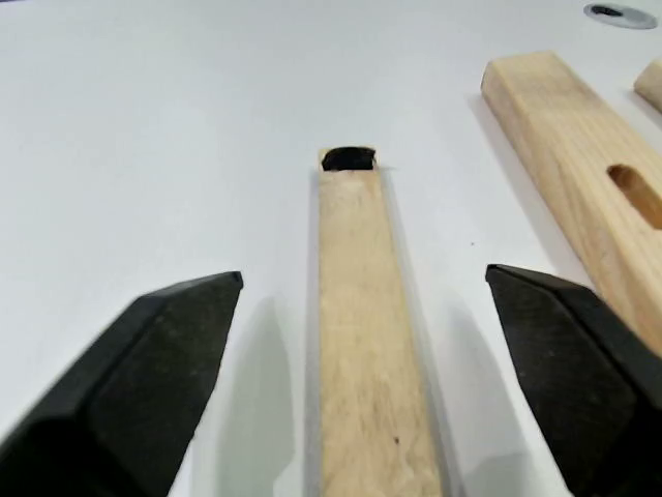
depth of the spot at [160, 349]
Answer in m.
0.061 metres
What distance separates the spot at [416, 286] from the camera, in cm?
12.2 centimetres
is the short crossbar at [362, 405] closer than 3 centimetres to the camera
no
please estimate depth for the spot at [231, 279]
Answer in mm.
88 millimetres
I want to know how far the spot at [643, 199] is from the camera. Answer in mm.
123 millimetres
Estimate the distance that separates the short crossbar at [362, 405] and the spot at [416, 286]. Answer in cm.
5.4 centimetres
